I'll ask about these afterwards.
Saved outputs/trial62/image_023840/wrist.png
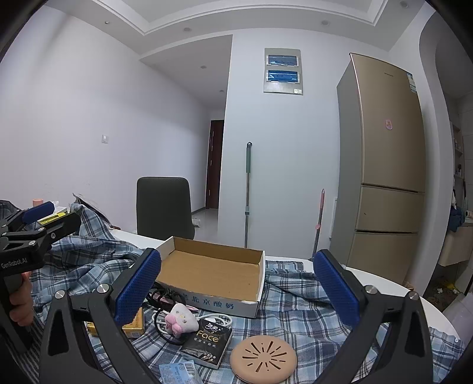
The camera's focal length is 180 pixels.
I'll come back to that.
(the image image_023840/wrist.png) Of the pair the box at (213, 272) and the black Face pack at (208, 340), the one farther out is the box.
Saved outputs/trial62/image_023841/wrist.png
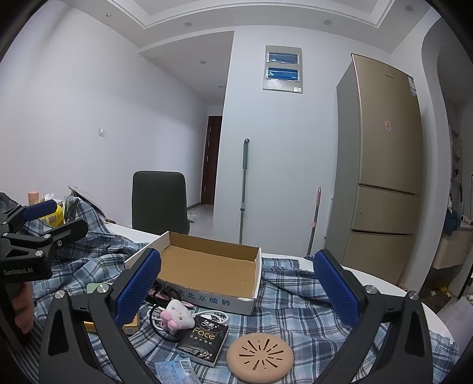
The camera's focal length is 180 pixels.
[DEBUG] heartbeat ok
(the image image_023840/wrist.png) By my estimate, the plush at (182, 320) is 18 centimeters from the camera.
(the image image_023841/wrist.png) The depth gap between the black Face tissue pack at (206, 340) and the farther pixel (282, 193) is 122 centimeters.
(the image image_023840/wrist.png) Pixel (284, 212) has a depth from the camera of 140 centimeters.
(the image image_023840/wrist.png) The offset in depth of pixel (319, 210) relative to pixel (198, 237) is -134 centimeters.
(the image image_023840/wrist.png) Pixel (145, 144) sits 220 centimeters from the camera.
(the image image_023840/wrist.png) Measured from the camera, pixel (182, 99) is 287 centimeters away.
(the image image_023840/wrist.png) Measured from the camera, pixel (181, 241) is 45 centimeters away.
